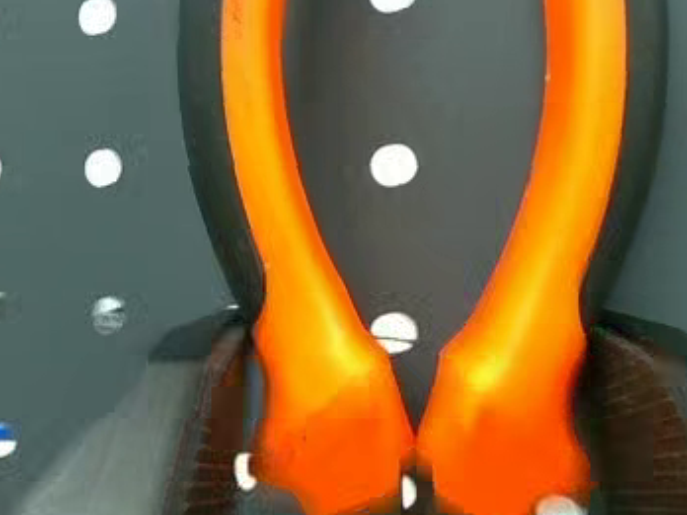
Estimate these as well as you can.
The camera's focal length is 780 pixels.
Pixel (44, 326) lies at roughly 12.7 cm from the camera.
Relative to the camera, pixel (20, 350) sits at a depth of 12.9 cm.
The Euclidean distance from pixel (44, 326) to pixel (385, 50) measures 7.1 cm.
Of pixel (443, 450) and pixel (385, 50), the camera is closer to pixel (443, 450).
Judging by eye, pixel (449, 330) is 10.6 cm from the camera.
For pixel (34, 369) versus pixel (512, 324), closer to the camera is pixel (512, 324).
